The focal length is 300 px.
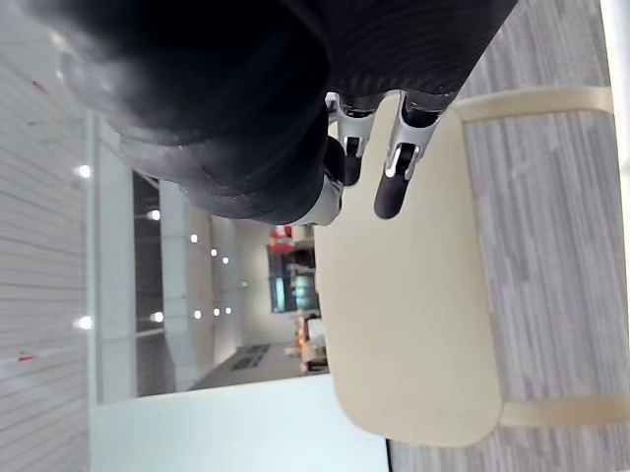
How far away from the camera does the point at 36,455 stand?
1.727 metres

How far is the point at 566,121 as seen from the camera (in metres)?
0.774

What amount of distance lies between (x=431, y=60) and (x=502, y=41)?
1.215 meters

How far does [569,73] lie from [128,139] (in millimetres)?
1071

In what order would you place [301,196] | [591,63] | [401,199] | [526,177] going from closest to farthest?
[301,196]
[401,199]
[591,63]
[526,177]

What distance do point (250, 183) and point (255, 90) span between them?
0.025 meters

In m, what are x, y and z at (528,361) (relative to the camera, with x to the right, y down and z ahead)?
(0.742, 0.385, 0.996)

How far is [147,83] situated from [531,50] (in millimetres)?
1173

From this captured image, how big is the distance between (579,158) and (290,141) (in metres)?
1.000

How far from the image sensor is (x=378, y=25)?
0.063 meters

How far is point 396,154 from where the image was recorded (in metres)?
0.139

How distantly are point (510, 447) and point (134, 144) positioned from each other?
1431 millimetres

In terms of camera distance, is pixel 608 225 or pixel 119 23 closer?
pixel 119 23

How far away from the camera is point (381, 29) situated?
0.212 feet

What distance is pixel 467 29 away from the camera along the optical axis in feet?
0.217

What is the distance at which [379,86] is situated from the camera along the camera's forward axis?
0.262ft

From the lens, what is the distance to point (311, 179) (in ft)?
0.296

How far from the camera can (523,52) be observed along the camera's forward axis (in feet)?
2.862

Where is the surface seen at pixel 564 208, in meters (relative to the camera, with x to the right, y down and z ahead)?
(0.701, -0.103, 0.808)

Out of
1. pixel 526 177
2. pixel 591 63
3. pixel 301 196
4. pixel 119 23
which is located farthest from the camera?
pixel 526 177

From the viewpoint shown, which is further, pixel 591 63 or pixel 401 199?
pixel 591 63

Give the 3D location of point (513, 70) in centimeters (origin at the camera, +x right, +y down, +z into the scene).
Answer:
(64.1, -54.9, 92.1)

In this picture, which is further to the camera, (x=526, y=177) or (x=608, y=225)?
(x=526, y=177)
